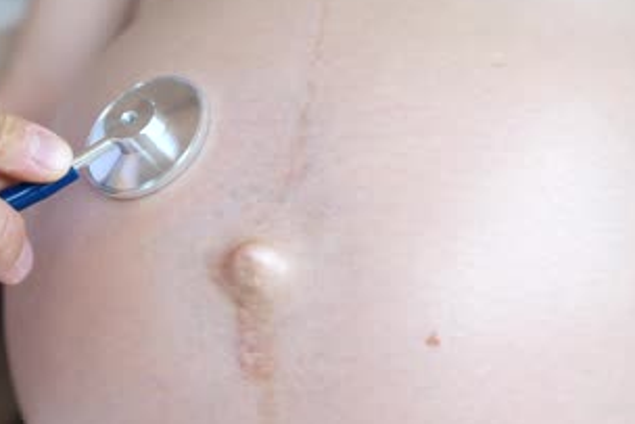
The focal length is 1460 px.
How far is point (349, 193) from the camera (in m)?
0.427
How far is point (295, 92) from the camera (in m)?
0.446
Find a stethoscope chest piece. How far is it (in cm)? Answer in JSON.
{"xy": [147, 136], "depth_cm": 44.5}
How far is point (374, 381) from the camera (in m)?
0.417
